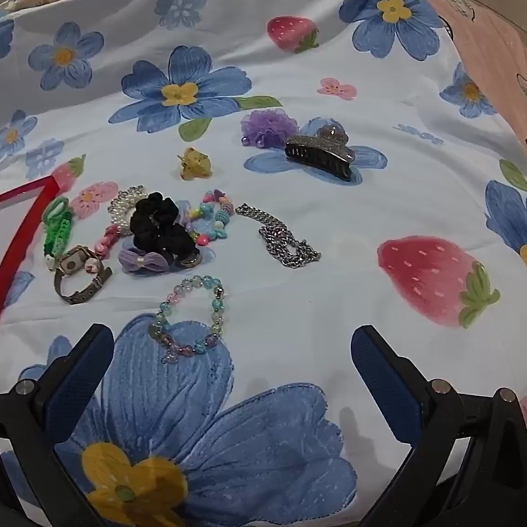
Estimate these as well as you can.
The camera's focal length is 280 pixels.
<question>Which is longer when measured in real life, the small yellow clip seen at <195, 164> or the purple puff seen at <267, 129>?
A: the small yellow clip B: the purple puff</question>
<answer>B</answer>
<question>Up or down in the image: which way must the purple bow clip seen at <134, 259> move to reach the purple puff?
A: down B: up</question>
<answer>B</answer>
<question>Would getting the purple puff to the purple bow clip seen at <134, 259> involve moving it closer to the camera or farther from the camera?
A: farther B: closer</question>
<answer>B</answer>
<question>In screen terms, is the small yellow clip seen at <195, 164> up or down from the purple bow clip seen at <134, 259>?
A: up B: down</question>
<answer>A</answer>
